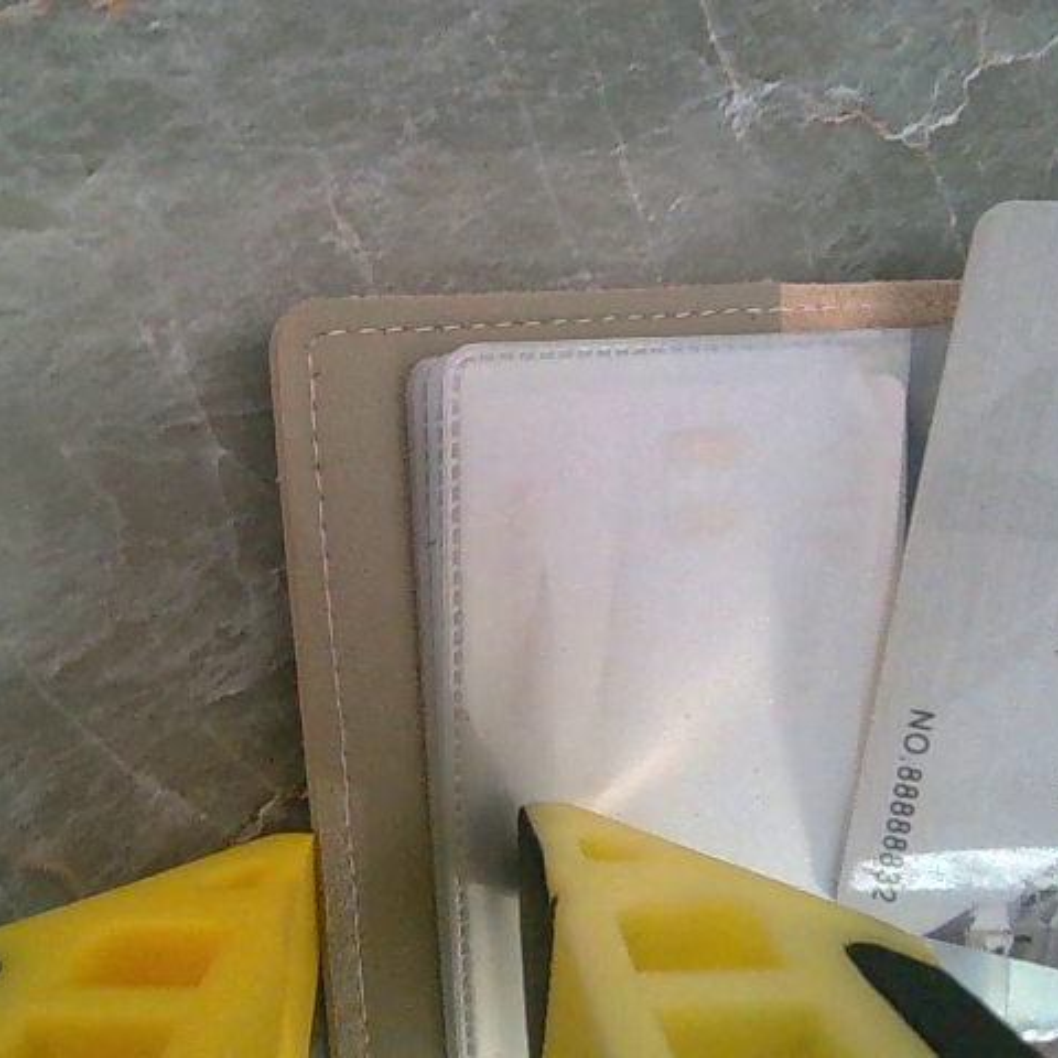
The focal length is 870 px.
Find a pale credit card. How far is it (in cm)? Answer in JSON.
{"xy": [1015, 549], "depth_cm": 9.6}
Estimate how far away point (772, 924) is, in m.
0.07
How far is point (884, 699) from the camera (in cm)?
10.4
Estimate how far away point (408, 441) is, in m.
0.09
